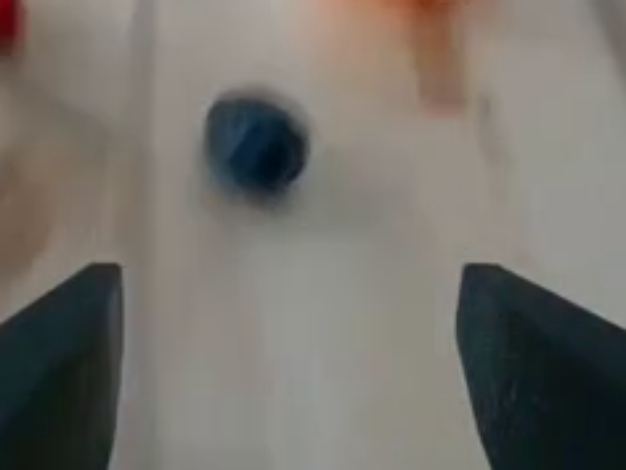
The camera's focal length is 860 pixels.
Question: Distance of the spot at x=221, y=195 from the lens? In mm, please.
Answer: about 193 mm

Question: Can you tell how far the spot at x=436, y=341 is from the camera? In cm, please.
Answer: about 18.0 cm

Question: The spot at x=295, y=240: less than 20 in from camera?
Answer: yes

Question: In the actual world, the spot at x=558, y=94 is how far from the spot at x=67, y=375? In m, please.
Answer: about 0.177 m

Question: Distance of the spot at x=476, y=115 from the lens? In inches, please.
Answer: about 8.6 in

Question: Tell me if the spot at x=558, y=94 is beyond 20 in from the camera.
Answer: no

